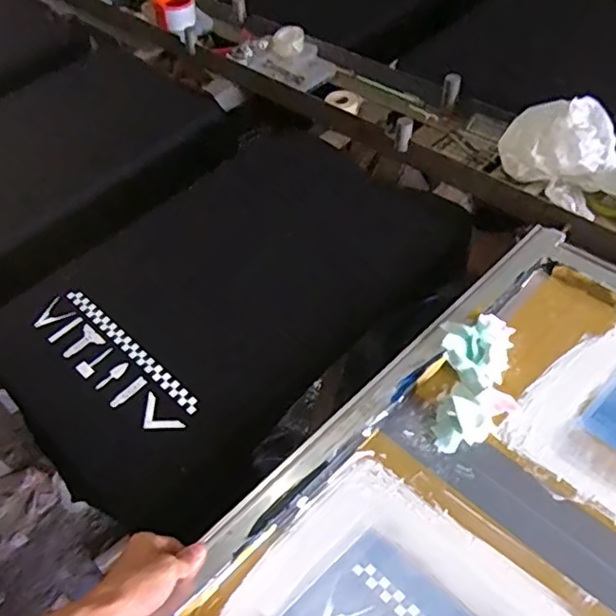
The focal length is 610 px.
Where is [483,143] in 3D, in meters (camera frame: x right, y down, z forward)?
(0.290, -0.275, 1.057)

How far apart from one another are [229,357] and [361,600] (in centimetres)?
60.6

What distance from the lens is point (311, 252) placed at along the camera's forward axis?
1.18 m

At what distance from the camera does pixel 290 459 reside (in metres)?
0.67

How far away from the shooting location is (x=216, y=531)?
623 millimetres

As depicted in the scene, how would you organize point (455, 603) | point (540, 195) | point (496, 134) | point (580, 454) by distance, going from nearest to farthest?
point (455, 603), point (580, 454), point (540, 195), point (496, 134)

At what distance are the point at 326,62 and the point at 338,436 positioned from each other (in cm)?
90.3

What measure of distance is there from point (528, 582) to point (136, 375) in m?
0.51

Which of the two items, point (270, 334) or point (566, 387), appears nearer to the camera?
point (566, 387)

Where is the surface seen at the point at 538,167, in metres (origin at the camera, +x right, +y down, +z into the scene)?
(0.334, -0.206, 0.934)

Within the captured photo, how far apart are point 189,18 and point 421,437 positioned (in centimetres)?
115.6

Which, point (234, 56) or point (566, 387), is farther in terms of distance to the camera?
point (234, 56)

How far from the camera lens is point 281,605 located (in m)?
0.59

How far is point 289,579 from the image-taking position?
2.000 feet

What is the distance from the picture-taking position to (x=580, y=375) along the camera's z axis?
2.493 feet

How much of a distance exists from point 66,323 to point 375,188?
0.59 m

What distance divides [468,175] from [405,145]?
0.11 m

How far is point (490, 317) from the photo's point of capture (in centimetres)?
78.1

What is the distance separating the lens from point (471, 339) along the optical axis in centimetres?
76.3

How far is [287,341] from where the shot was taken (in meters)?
1.13

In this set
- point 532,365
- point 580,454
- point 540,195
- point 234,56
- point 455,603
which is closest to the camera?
point 455,603

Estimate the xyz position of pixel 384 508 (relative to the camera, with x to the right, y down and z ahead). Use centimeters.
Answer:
(8.0, 21.3, 65.3)

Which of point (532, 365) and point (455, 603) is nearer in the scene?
point (455, 603)
